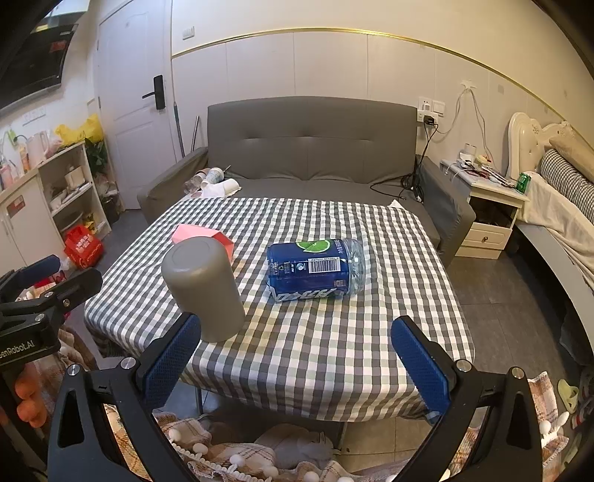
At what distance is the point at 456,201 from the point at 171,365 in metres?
0.913

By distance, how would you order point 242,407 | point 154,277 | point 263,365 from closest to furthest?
point 263,365, point 154,277, point 242,407

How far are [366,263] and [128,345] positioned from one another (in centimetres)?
35.7

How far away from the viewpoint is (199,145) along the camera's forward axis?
50.12 inches

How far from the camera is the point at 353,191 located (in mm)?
1021

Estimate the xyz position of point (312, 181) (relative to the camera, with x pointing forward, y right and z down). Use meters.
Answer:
(1.129, 0.079, -0.345)

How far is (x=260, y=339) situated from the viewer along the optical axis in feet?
0.766

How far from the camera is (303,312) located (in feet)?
0.851

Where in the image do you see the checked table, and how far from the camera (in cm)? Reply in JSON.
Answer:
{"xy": [334, 352], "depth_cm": 21.9}

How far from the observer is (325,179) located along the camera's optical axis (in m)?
1.148

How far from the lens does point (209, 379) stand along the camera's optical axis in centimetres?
20.8

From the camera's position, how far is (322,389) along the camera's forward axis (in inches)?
7.42

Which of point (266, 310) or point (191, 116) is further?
point (191, 116)

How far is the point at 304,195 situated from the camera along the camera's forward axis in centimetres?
99.3

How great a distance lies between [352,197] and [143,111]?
1.545m

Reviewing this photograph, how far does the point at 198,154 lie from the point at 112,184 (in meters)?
1.203

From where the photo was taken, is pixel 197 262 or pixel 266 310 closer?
pixel 197 262

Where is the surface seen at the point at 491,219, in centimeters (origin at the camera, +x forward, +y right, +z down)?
(98.3, 115.6, -17.5)
